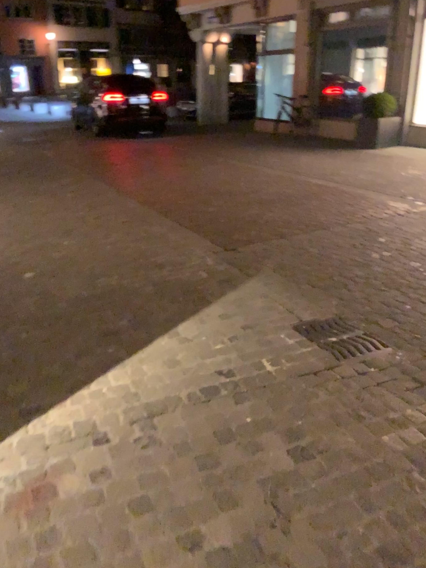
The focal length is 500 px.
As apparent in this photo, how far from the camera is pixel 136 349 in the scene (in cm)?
276

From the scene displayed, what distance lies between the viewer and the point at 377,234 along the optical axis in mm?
4602

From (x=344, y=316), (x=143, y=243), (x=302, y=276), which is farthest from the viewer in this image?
(x=143, y=243)

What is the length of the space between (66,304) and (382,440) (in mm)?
2162

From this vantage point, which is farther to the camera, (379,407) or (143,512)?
(379,407)

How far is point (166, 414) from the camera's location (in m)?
2.20

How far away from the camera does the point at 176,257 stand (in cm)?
424

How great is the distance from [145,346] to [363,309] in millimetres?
1420

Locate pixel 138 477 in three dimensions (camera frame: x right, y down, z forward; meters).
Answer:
(-0.27, 0.70, 1.83)

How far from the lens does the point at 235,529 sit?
5.32 ft

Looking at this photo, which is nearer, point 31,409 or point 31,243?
point 31,409

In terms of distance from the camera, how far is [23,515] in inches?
66.1

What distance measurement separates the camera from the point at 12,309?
327 centimetres

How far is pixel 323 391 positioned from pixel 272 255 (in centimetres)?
200

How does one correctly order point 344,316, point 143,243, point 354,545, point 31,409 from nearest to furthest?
point 354,545 < point 31,409 < point 344,316 < point 143,243

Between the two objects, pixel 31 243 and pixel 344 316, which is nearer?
pixel 344 316

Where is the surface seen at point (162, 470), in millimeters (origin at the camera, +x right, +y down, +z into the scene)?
(-188, 690, 1868)

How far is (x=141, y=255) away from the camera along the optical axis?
14.1 ft

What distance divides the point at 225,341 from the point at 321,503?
1.24 m

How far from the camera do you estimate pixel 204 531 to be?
5.30 ft

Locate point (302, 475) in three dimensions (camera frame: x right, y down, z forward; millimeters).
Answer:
(328, 698, 1845)

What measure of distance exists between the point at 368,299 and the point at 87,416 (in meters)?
2.02

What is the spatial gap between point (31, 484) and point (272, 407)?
1.03 m
